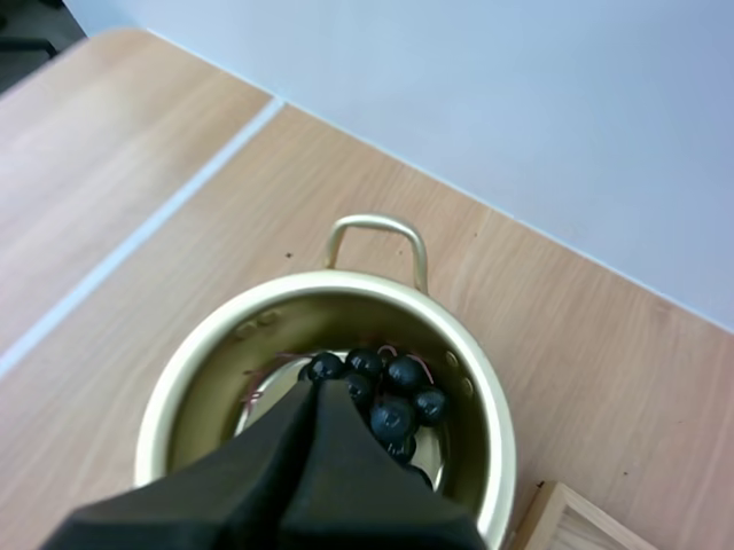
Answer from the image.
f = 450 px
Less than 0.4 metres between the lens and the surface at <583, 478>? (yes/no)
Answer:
yes
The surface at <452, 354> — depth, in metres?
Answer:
0.220 metres from the camera.
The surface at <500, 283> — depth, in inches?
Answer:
Depth: 12.1 inches.
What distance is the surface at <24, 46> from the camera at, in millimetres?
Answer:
Somewhere near 1427 millimetres.
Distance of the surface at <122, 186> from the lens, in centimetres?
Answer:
Roughly 35.6 centimetres.
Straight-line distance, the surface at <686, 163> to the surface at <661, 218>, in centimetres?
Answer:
The distance is about 4.2 centimetres.
